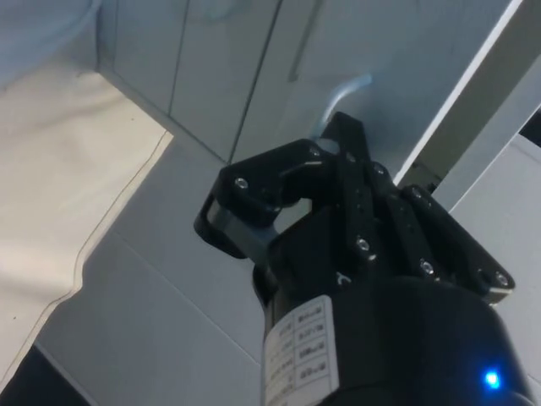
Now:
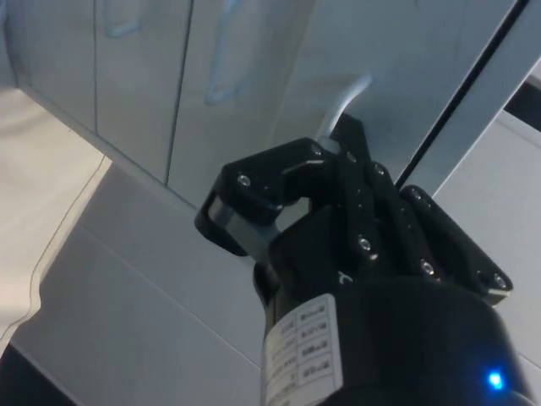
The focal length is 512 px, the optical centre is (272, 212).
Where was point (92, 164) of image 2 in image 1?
[145, 154]
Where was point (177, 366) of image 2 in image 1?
[190, 372]
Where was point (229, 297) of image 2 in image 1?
[246, 306]
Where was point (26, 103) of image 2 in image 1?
[102, 86]
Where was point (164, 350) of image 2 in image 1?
[178, 355]
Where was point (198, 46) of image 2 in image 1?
[281, 32]
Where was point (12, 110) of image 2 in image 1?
[89, 91]
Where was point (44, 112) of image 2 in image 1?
[118, 94]
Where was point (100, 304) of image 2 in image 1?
[119, 305]
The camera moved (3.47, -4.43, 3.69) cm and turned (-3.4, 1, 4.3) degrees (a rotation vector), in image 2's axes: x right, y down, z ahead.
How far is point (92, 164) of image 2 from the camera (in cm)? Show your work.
Same point in image 1: (145, 154)
Lens distortion: small
With the camera's turn undone = (145, 154) rotated by (3.4, -1, -4.3) degrees = (129, 133)
Shift in x = 129 - 92 = 37 px
Pixels from centre = 129 - 272 = -143 px
Depth = (focal length · move right - pixels from centre · move ahead) / shift = (512 · 3.47 - (-143) · 3.69) / 37 = (1776.64 - (-527.67)) / 37 = 2304.31 / 37 = 62.3 cm
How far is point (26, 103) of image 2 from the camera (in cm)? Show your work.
Same point in image 1: (102, 86)
Lens distortion: small
With the camera's turn undone = (102, 86) rotated by (3.4, -1, -4.3) degrees = (79, 66)
Shift in x = 79 - 26 = 53 px
Pixels from centre = 79 - 272 = -193 px
Depth = (focal length · move right - pixels from centre · move ahead) / shift = (512 · 3.47 - (-193) · 3.69) / 53 = (1776.64 - (-712.17)) / 53 = 2488.81 / 53 = 47.0 cm
